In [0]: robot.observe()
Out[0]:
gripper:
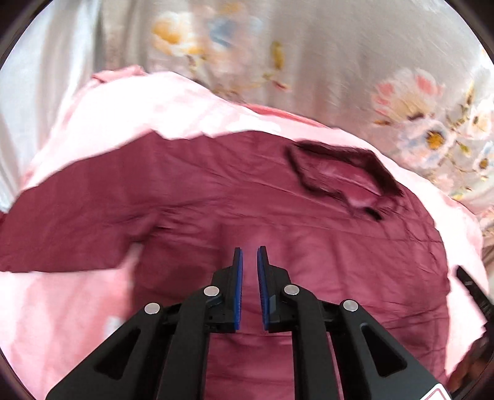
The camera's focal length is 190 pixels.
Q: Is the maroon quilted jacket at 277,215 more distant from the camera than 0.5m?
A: no
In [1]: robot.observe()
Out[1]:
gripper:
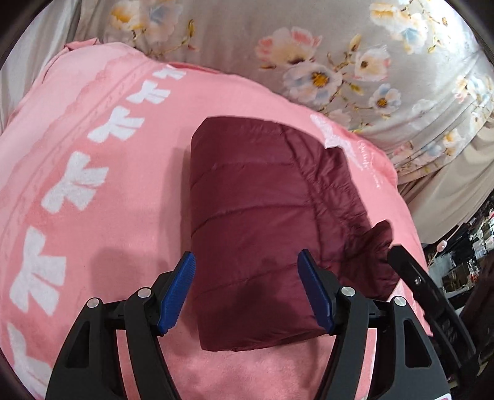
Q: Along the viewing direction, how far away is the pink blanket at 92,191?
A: The pink blanket at 92,191 sits about 0.21m away.
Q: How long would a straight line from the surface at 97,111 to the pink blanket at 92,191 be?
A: Looks like 0.22m.
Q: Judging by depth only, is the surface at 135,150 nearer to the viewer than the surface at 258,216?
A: no
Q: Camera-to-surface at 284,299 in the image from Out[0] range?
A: About 0.07m.
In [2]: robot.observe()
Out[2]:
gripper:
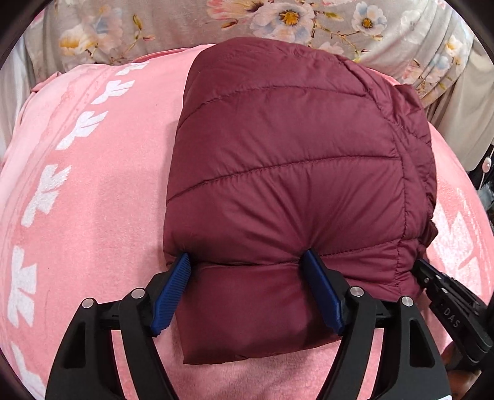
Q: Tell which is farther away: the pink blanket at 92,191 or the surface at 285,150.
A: Probably the pink blanket at 92,191.
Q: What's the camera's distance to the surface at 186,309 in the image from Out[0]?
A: 0.06m, roughly.
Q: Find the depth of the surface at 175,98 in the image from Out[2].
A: The camera is 0.30m from the surface at 175,98 in the image from Out[2].
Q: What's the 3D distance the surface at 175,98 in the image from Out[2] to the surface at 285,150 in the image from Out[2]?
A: I get 0.30m.
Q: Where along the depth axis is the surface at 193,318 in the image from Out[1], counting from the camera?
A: Roughly 0.19m from the viewpoint.
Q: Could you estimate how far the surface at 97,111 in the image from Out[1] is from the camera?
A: The surface at 97,111 in the image from Out[1] sits about 0.28m away.
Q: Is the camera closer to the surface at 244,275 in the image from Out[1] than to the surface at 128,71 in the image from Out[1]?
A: yes
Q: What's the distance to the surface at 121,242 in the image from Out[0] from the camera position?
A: Depth: 0.17m.
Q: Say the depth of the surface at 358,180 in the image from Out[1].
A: It's 0.55m away.
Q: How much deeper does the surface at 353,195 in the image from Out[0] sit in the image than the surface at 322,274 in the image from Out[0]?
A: My estimate is 0.10m.
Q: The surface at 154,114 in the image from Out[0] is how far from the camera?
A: Estimated at 0.27m.
